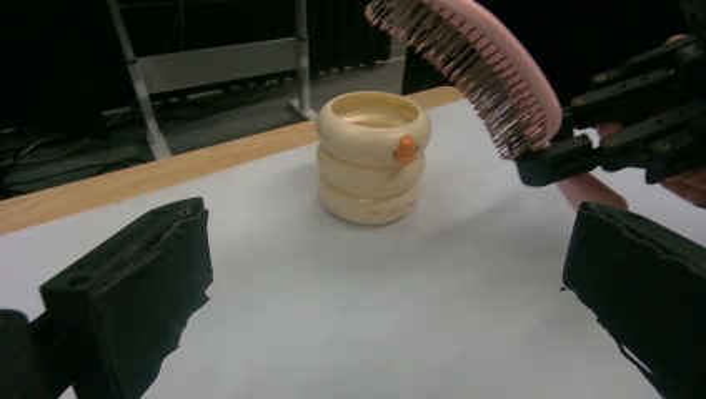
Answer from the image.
**Question:** At what distance from the camera does the cup at pixel x=375, y=158 appear? Roughly is fine.
**Answer:** around 29cm

**Question:** At what distance from the camera does the point at x=84, y=150 appear? Roughly is fine.
**Answer:** around 161cm

**Question:** At what distance from the camera does the point at x=368, y=200 appear? Roughly is fine.
**Answer:** around 32cm

**Question:** At what distance from the camera does the point at x=483, y=100 appear? Roughly is fine.
**Answer:** around 18cm

